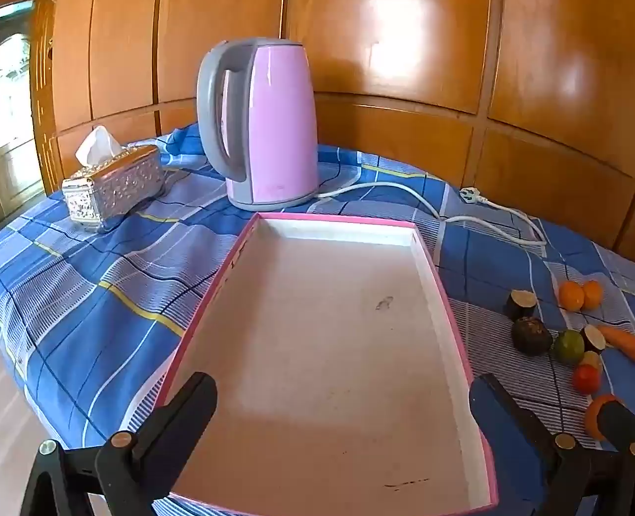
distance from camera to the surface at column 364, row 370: 20 cm
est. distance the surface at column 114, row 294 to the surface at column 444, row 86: 58 cm
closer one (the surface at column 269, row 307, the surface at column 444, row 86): the surface at column 269, row 307
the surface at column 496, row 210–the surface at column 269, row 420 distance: 48 cm
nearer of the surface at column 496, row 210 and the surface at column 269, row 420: the surface at column 269, row 420
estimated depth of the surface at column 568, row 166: 41 cm
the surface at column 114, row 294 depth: 26 cm
